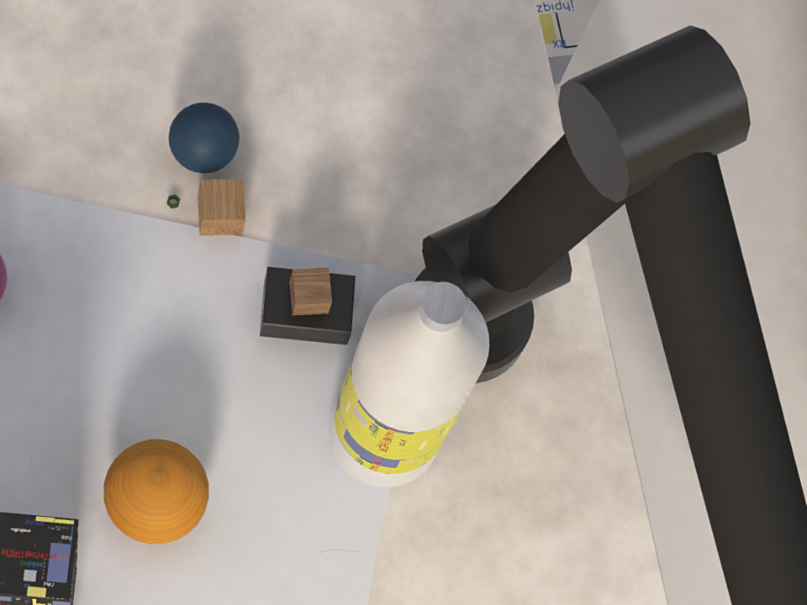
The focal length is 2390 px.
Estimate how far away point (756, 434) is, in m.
1.431
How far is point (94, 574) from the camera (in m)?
1.817
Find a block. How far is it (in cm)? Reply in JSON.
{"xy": [308, 324], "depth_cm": 187.3}
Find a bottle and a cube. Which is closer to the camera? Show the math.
Bottle: pixel (408, 381), depth ≈ 164.4 cm
Cube: pixel (221, 207), depth ≈ 189.2 cm
Comparison: 164.4 < 189.2
Answer: bottle
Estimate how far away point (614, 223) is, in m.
2.268
